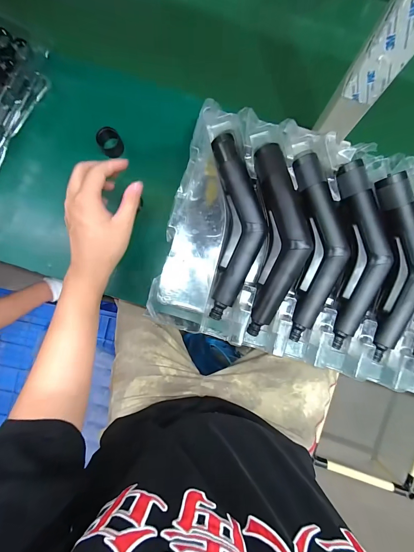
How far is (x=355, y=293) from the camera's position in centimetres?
33.1

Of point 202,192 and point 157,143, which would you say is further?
point 157,143

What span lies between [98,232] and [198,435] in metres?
0.293

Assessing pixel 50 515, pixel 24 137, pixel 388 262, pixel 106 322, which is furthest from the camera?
pixel 106 322

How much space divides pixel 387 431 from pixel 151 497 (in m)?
1.167

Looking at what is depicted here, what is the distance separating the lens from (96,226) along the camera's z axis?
12.09 inches

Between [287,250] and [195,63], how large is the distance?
343 millimetres

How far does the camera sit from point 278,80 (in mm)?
430

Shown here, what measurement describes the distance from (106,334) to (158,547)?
2.124 ft

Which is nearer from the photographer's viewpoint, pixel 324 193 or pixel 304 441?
pixel 324 193

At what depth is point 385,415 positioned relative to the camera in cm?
102.6

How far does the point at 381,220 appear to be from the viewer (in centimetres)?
32.5

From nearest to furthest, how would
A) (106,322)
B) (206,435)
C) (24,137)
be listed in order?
(206,435) → (24,137) → (106,322)

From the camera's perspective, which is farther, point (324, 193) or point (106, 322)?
point (106, 322)

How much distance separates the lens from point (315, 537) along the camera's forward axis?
0.746 feet

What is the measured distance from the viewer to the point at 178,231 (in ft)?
1.085

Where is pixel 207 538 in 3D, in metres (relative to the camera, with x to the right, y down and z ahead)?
(0.000, 0.209, 0.200)

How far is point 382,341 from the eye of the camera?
331 millimetres

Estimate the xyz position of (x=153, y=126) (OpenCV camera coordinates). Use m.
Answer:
(-0.087, -0.240, 0.455)

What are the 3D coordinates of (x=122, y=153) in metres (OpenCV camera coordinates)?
(-0.135, -0.194, 0.446)

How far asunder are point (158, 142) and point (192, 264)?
24.7 cm

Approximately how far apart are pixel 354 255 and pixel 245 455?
0.282m

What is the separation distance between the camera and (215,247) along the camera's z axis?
0.331 metres
